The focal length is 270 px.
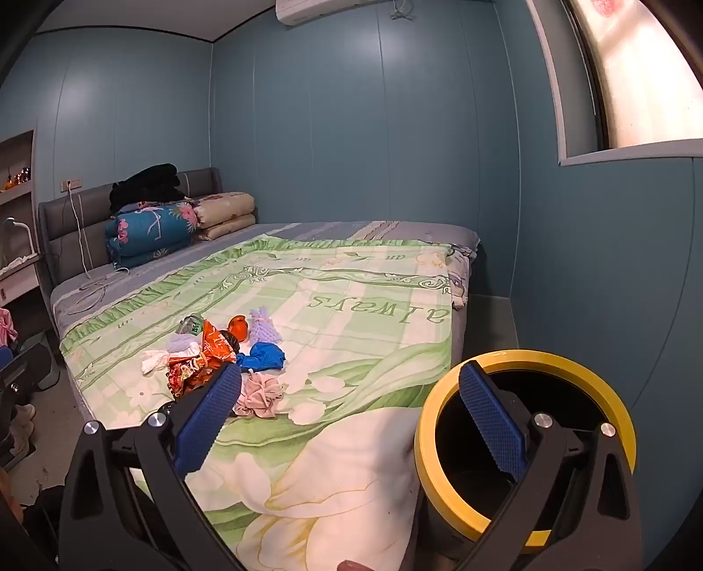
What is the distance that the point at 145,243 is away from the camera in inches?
50.05

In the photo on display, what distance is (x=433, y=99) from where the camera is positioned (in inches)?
53.92

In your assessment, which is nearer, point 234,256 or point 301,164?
point 234,256

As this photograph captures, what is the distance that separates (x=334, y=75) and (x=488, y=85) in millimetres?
1093

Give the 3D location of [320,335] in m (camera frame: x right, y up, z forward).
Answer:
(-0.063, -0.101, 0.537)

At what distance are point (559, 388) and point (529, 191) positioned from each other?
126.0 centimetres

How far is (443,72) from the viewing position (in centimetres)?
125.8

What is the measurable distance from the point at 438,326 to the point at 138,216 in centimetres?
168.3

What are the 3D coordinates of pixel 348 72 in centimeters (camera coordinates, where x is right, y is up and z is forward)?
(-1.9, 153.3, 150.3)

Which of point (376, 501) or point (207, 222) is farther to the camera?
point (207, 222)

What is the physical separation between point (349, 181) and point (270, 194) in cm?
74.7

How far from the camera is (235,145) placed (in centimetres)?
212.8

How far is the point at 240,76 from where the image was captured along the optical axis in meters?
1.830

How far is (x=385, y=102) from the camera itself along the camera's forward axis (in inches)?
59.23

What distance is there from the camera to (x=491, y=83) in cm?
115.9

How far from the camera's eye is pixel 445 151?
1480 mm

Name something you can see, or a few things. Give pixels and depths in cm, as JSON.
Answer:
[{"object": "bin", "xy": [527, 359], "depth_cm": 30.1}]
